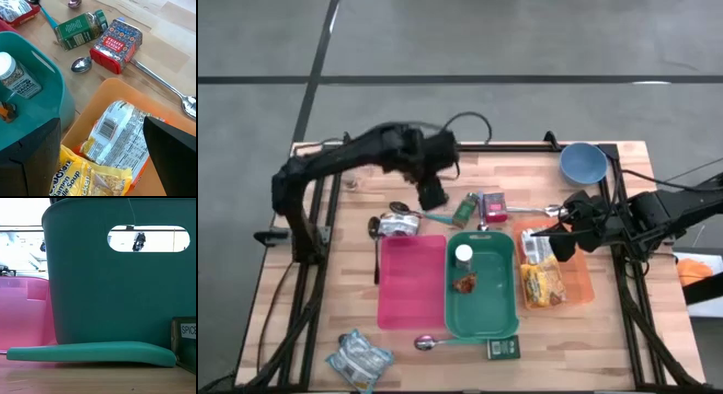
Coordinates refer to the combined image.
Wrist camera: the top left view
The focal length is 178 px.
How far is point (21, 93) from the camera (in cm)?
33.7
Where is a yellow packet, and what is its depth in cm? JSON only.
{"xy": [80, 177], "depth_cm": 26.5}
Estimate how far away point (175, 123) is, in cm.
26.8
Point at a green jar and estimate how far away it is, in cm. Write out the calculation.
Position in the image: (79, 27)
Edge pixels: (58, 40), (105, 18)
Span in the image = √((105 - 58)² + (40 - 18)²) = 52 px
True span ≈ 10.6 cm
Distance from the camera = focal length · true span / span in the image = 178 · 10.6 / 52 = 36.3 cm
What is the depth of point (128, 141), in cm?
26.4
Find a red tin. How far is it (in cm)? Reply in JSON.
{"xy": [116, 44], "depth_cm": 32.4}
